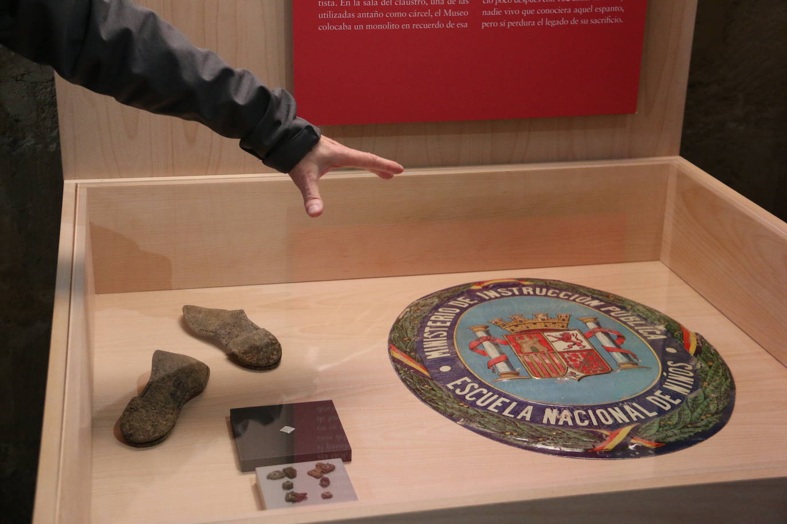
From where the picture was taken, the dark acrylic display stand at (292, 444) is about 1.71 metres away.
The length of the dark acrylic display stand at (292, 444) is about 0.15 metres.
